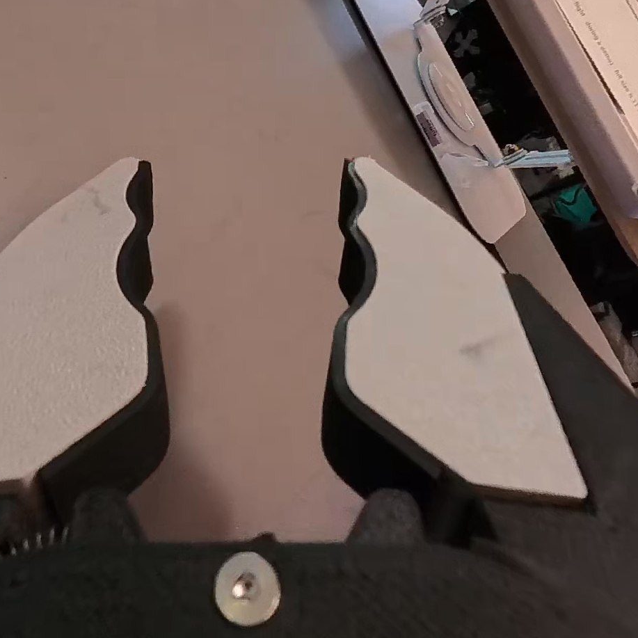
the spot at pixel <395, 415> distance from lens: 7.5 cm.
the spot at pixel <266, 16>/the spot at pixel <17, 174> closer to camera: The spot at pixel <17, 174>.
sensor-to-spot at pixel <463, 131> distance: 43.3 cm.
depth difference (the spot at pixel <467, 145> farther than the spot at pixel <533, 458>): 35.9 cm.
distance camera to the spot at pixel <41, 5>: 15.2 cm.
